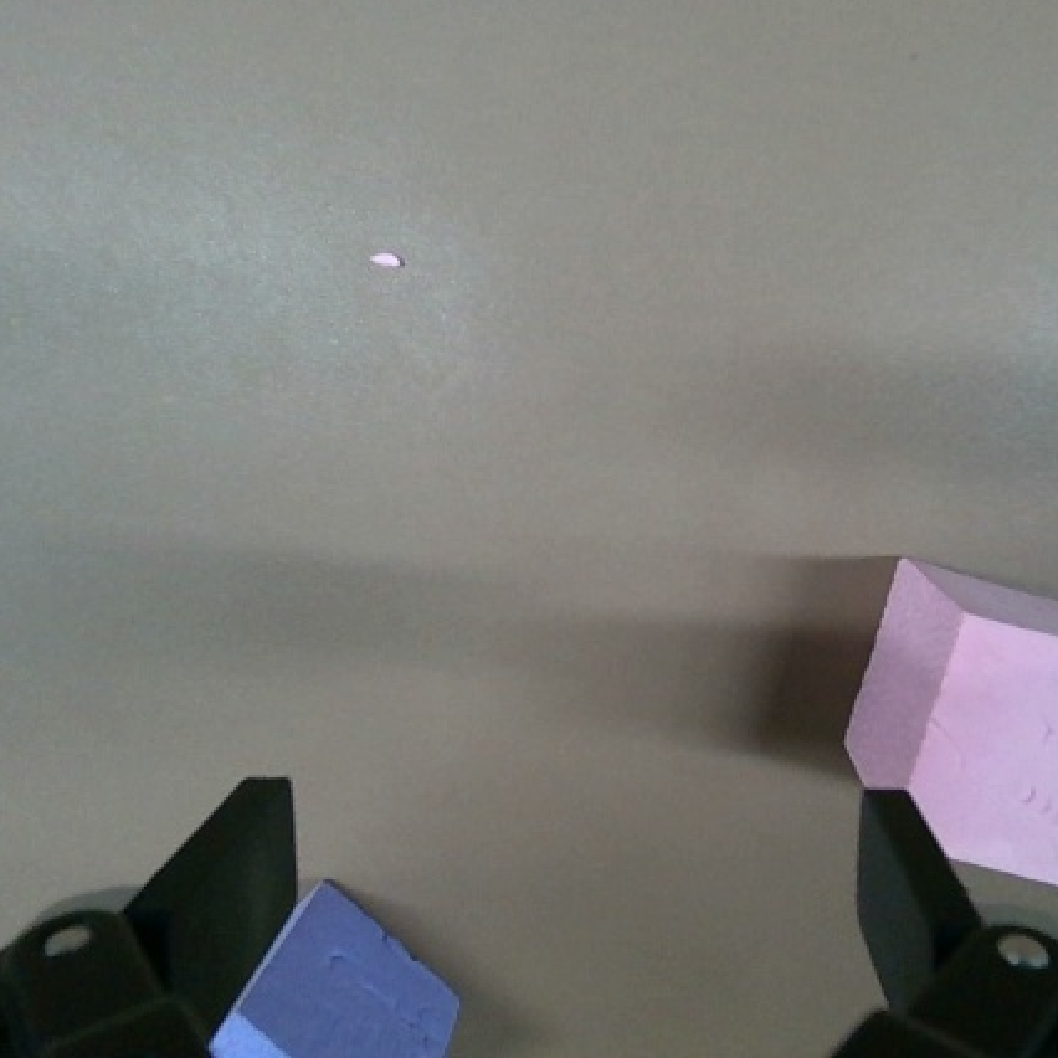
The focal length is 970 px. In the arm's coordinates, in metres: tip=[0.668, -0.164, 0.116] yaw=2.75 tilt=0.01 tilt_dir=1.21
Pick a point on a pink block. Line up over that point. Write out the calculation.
Pink block: at (1031, 721)
Spot straight below the gripper: (604, 641)
Gap right in the image ≈ 0.103 m
Gap up in the image ≈ -0.004 m
Image right, in the arm's axes = (cos(yaw), sin(yaw)) = (cos(2.75), sin(2.75)) = (-0.924, 0.382)
Image up, in the arm's axes = (-sin(yaw), cos(yaw)) = (-0.382, -0.924)
Move = gap right * image right + gap up * image up = 0.103 * (-0.924, 0.382) + (-0.004) * (-0.382, -0.924) = (-0.094, 0.043) m
Target = tip + move = (0.668, -0.164) + (-0.094, 0.043) = (0.574, -0.121) m
Length of the move = sqrt((-0.094)^2 + 0.043^2) = 0.103 m
Already lined up (within 0.02 m)? 0.103 >= 0.02, so no
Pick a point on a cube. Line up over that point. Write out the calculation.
Cube: at (336, 989)
Spot straight below the gripper: (604, 641)
Gap right in the image ≈ -0.075 m
Gap up in the image ≈ -0.089 m
Image right, in the arm's axes = (cos(yaw), sin(yaw)) = (cos(2.75), sin(2.75)) = (-0.924, 0.382)
Image up, in the arm's axes = (-sin(yaw), cos(yaw)) = (-0.382, -0.924)
Move = gap right * image right + gap up * image up = -0.075 * (-0.924, 0.382) + (-0.089) * (-0.382, -0.924) = (0.103, 0.054) m
Target = tip + move = (0.668, -0.164) + (0.103, 0.054) = (0.771, -0.110) m
Length of the move = sqrt(0.103^2 + 0.054^2) = 0.116 m
Already lined up (within 0.02 m)? 0.116 >= 0.02, so no
